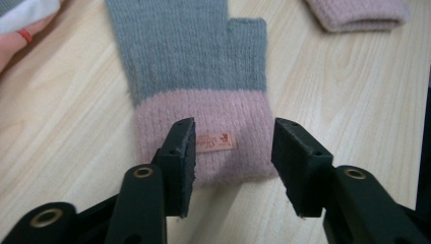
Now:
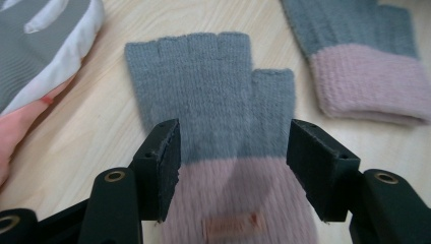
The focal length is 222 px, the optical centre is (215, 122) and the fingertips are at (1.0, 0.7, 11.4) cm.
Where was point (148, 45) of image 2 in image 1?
out of view
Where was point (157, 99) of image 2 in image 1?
[136, 39]
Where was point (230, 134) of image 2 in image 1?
[205, 70]
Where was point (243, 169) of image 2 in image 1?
[217, 98]
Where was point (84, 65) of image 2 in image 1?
[64, 11]
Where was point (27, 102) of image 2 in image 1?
[6, 31]
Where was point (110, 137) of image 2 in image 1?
[91, 75]
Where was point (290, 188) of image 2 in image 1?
[259, 114]
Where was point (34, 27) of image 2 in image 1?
out of view
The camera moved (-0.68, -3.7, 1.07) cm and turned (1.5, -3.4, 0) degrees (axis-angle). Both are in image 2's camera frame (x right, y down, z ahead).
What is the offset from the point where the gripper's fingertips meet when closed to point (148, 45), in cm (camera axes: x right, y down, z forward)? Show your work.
In image 1: out of view, so can't triangulate
Depth by eye ~ 16.6 cm
Right of the camera = (x - centre x) * depth / focal length = (148 - 215) * 16.6 / 222 = -5.0 cm
Down from the camera = (y - centre y) * depth / focal length = (45 - 122) * 16.6 / 222 = -5.8 cm
Offset = (right, down, depth) - fingertips = (-5.0, -5.8, 16.6) - (1.0, 0.7, 11.4) = (-6.0, -6.5, 5.2) cm
Between the fingers? no
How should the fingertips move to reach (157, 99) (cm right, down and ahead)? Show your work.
In image 1: (136, 39)
Lens distortion: small
With the camera's turn undone = (136, 39) rotated by (-1.5, 3.4, 0) degrees = (151, 47)
Shift in y = 47 - 99 = -52 px
Pixels from centre = 47 - 122 = -75 px
Depth = (focal length * move down - pixels from centre * move ahead) / shift = (222 * (-3.7) - (-75) * 1.07) / (-52) = (-821.4 - (-80.25)) / (-52) = -741.15 / (-52) = 14.3 cm
Right of the camera = (x - centre x) * depth / focal length = (157 - 215) * 14.3 / 222 = -3.7 cm
Down from the camera = (y - centre y) * depth / focal length = (99 - 122) * 14.3 / 222 = -1.5 cm
Offset = (right, down, depth) - fingertips = (-3.7, -1.5, 14.3) - (1.0, 0.7, 11.4) = (-4.7, -2.2, 2.9) cm
Between the fingers? no
